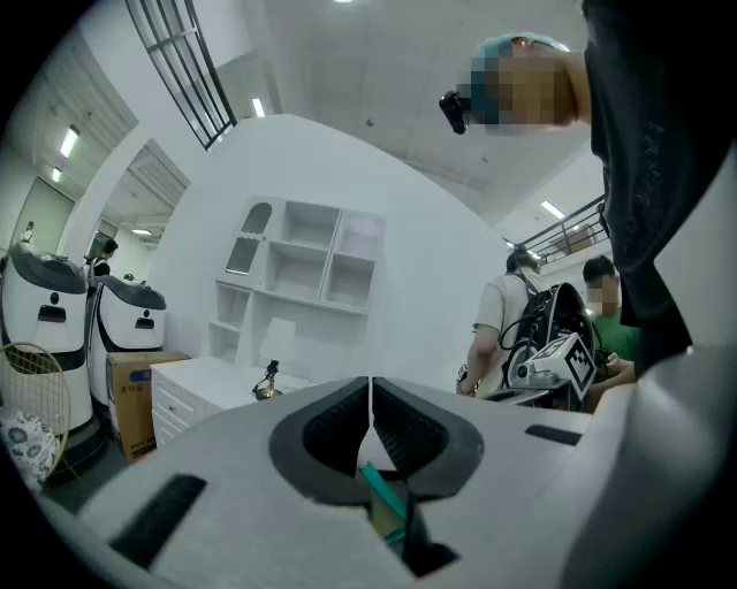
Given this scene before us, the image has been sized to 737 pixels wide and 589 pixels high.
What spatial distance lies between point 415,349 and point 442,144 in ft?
16.025

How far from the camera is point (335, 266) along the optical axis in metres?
1.163

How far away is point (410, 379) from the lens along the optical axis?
1151 mm

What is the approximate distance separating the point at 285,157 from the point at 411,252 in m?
1.585

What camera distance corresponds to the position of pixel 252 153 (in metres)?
1.372

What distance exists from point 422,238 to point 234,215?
63.95 inches

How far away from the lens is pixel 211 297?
0.859 metres

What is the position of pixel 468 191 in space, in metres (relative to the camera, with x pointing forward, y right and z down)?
(4.330, 2.936, -3.019)

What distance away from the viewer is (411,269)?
4.300 feet

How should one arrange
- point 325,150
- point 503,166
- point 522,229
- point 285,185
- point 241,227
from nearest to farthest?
point 241,227 → point 285,185 → point 325,150 → point 503,166 → point 522,229

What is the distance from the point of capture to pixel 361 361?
1.124 m

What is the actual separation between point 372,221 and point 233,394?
124.4 centimetres

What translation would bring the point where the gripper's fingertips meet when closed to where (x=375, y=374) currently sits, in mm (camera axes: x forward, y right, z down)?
(1016, 39, 507)

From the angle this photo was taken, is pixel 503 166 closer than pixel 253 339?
No

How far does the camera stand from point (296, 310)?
114.1 centimetres

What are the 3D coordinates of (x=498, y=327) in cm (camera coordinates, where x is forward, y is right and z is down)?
(55.5, 47.9, 12.8)

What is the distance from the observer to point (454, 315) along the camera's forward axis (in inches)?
50.58

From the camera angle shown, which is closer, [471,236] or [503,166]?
[471,236]

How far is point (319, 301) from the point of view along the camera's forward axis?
0.930 meters

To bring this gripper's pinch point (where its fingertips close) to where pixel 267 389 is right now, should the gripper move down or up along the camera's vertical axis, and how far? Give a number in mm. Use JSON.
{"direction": "down", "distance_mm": 386}

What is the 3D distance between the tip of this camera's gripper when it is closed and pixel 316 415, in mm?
59

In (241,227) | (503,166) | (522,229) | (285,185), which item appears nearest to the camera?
(241,227)

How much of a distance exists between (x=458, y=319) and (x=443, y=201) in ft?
3.680

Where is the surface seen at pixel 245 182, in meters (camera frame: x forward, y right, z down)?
(1.286, -1.173, -1.057)

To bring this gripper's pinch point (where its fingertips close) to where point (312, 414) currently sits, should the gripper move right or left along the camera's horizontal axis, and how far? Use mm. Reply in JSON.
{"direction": "left", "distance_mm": 30}

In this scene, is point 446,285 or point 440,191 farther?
point 440,191

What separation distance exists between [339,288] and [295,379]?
67.4 cm
